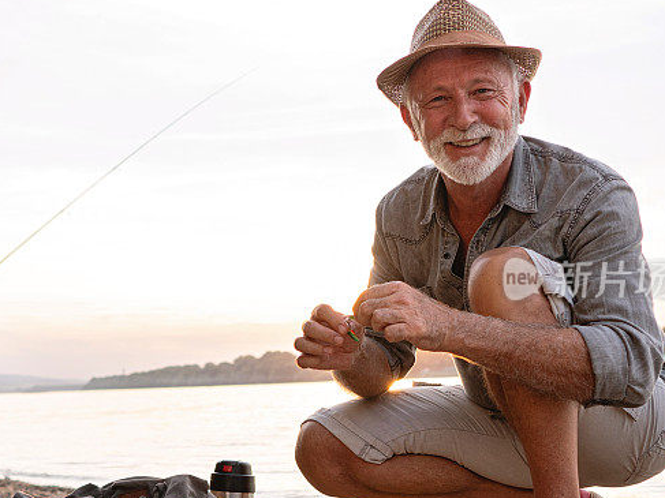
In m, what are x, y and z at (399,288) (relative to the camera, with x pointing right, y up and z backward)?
(0.19, -0.11, -2.75)

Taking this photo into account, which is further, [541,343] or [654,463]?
[654,463]

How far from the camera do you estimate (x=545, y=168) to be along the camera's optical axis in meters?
3.26

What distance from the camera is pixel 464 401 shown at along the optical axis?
3.50m

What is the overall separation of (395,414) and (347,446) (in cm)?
21

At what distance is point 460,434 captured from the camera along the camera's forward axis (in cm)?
339

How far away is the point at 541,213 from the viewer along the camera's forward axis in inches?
124

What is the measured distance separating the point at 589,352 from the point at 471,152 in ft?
2.67

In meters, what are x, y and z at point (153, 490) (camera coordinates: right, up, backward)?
(-0.67, -0.90, -3.48)

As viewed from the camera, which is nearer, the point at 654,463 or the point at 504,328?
the point at 504,328

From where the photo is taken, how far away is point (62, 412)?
97.5 ft

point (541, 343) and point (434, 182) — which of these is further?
point (434, 182)

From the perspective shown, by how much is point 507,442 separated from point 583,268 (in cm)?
72

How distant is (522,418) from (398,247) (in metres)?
0.94

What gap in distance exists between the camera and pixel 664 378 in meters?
3.41

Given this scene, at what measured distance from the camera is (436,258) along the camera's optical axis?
3.46 meters

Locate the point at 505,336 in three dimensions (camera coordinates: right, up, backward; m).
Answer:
(0.49, -0.25, -2.72)

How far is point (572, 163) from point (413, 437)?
43.1 inches

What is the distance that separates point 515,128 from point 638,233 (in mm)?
539

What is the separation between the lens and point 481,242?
328cm

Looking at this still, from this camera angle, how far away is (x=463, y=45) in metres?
3.18
